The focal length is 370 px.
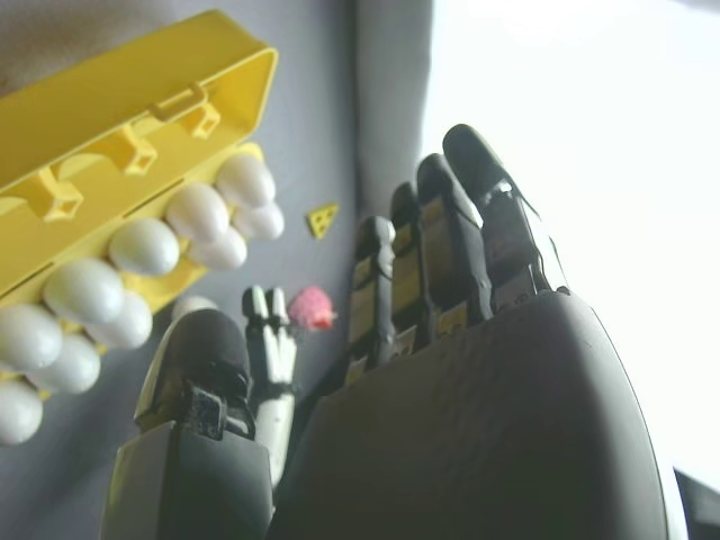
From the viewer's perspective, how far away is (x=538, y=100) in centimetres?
31.8

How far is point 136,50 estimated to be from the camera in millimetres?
180

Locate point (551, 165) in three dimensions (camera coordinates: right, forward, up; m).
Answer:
(0.163, 0.363, 0.119)

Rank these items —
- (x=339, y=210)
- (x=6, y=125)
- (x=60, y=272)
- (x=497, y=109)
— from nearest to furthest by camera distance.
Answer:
(x=6, y=125)
(x=60, y=272)
(x=497, y=109)
(x=339, y=210)

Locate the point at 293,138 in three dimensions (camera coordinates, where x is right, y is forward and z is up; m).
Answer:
(-0.092, 0.372, 0.149)

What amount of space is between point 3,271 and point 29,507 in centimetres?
28.6

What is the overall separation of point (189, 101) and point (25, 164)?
0.237 ft

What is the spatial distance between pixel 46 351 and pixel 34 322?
0.019 meters

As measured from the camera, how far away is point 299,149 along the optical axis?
389 mm

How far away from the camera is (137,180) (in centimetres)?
24.2

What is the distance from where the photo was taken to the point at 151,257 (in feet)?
0.804

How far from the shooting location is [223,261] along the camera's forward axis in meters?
0.303

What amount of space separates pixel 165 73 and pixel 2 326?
17.0cm

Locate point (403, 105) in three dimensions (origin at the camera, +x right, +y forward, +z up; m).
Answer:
(0.019, 0.385, 0.189)

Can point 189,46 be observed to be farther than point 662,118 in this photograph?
No

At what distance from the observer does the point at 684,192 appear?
312 millimetres

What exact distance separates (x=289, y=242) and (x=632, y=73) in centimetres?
37.7

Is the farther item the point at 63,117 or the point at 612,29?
the point at 612,29

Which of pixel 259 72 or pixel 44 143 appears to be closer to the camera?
pixel 44 143

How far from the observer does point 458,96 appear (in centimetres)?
35.0

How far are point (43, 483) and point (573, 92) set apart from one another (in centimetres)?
58.1

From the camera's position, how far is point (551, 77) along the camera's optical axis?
298mm

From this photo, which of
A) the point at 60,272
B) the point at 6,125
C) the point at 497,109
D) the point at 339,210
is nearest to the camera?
the point at 6,125
